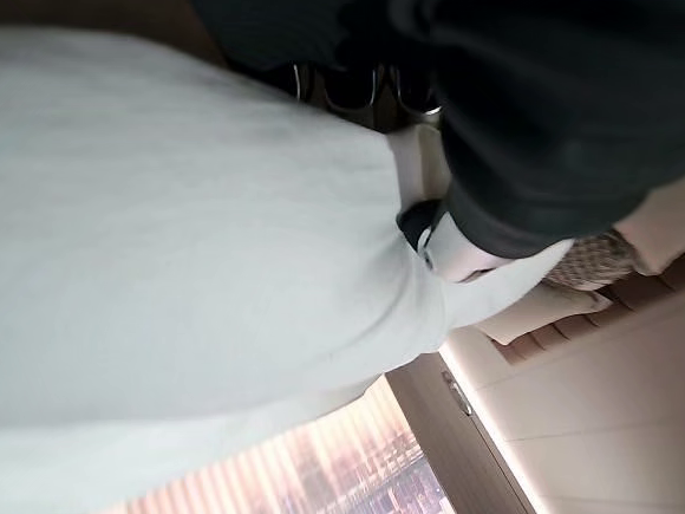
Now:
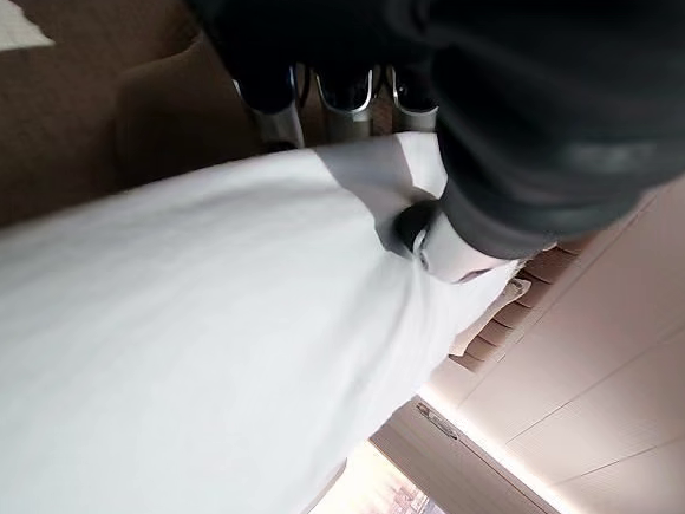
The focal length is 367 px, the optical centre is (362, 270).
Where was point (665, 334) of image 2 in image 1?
out of view
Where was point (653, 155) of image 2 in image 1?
moved
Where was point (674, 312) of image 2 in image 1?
out of view
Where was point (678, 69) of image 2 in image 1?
on the gripper
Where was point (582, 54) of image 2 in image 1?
on the gripper
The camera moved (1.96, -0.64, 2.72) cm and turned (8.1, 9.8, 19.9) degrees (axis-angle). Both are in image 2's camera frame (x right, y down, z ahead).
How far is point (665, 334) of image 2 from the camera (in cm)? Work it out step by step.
In image 1: out of view, so can't triangulate
Estimated depth ≈ 99.0 cm
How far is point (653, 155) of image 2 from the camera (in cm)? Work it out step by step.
In image 1: it moved, so can't triangulate
Estimated depth ≈ 12.1 cm
